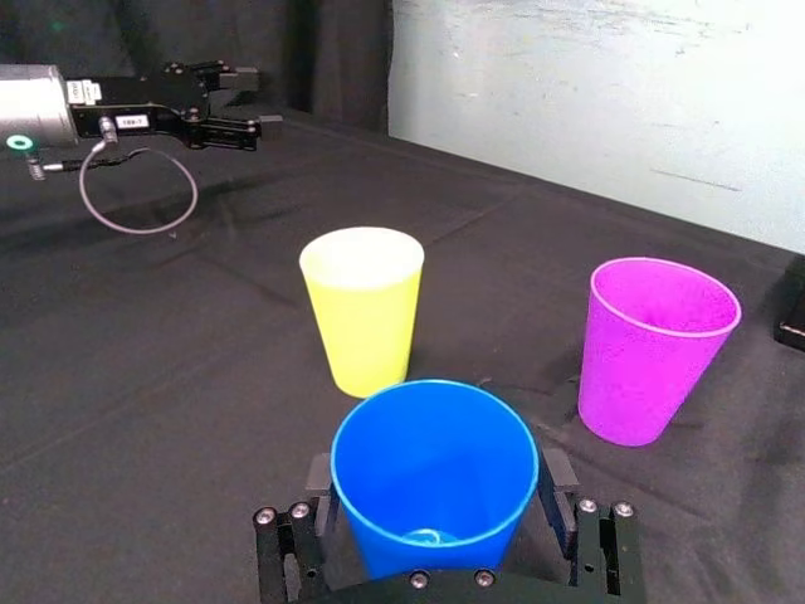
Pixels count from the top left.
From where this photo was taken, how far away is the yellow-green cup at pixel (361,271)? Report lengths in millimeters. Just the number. 287
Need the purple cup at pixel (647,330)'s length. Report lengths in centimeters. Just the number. 9.2
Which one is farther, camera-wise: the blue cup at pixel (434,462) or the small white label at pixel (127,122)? small white label
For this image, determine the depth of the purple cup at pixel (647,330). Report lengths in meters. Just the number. 0.205
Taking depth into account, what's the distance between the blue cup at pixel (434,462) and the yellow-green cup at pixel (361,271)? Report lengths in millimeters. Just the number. 128
